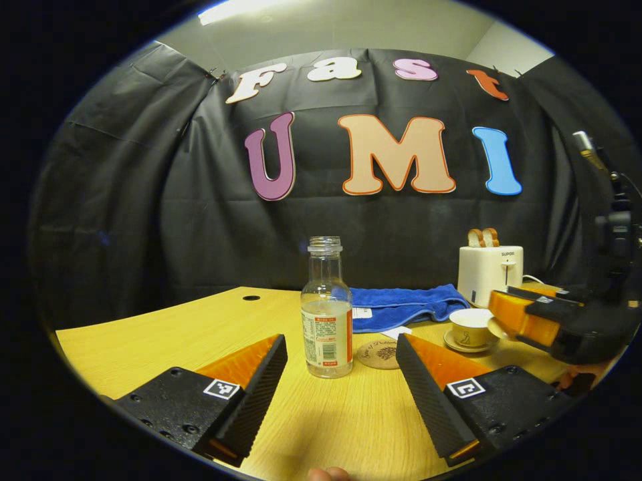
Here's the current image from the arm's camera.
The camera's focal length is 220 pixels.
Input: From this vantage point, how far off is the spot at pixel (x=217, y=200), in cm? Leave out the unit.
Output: 78.8
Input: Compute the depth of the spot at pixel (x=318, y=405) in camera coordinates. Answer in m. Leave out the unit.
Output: 0.183
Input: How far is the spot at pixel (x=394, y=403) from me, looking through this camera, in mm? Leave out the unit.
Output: 171
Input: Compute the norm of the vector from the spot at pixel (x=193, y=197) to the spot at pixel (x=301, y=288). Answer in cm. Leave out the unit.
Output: 62.1
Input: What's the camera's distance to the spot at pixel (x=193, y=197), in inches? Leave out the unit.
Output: 30.6
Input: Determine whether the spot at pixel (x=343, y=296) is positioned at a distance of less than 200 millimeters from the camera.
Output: No
